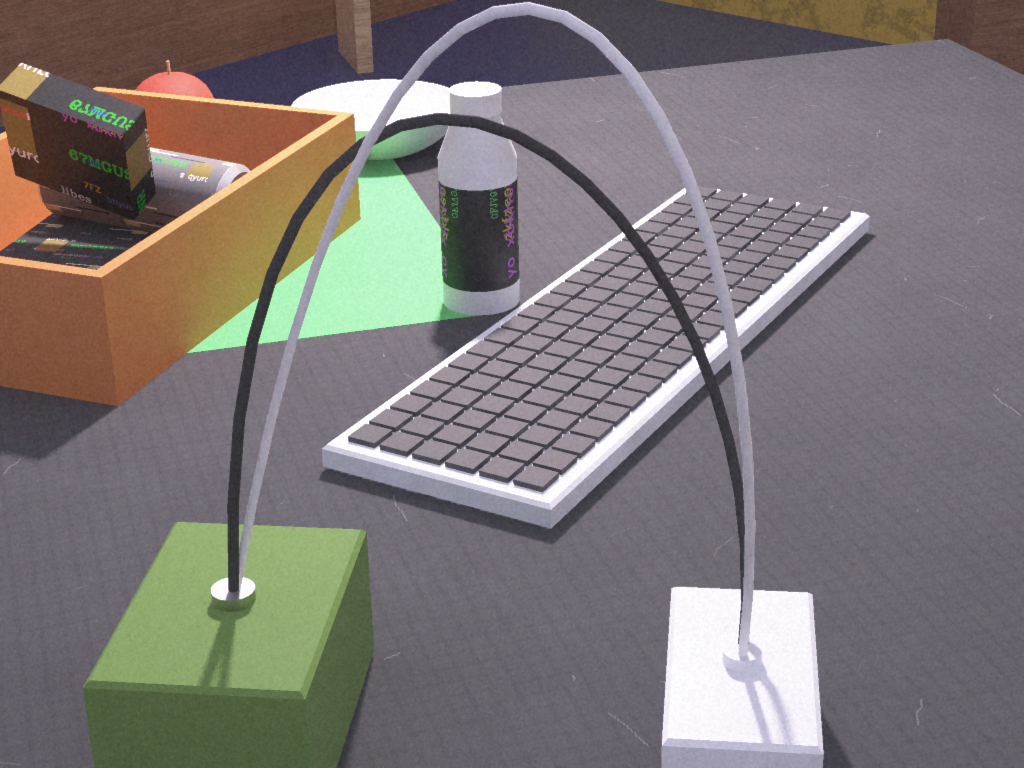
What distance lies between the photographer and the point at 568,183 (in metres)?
1.266

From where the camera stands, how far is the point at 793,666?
65.2 centimetres

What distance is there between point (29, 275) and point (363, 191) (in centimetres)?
35.9

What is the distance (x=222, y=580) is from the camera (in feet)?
2.206

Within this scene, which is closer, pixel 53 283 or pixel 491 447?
pixel 491 447

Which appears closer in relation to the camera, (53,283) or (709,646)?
(709,646)

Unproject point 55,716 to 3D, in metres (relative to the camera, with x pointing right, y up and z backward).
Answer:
(-0.182, -0.133, -0.708)

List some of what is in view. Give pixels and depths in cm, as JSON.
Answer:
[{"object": "keyboard", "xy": [592, 360], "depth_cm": 95.8}, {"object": "box", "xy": [78, 141], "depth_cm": 104.3}]

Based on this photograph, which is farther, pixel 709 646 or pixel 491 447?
pixel 491 447

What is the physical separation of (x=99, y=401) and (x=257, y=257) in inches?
6.36

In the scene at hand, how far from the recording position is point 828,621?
0.758 metres

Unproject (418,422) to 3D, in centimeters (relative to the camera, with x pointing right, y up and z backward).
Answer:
(-4.7, -1.9, -89.6)

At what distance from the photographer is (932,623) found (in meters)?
0.755

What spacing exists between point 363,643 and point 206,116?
588mm

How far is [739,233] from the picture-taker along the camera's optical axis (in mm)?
1124

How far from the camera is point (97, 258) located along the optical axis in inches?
42.53

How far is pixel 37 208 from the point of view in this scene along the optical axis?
1.184 meters

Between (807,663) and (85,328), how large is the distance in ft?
1.517
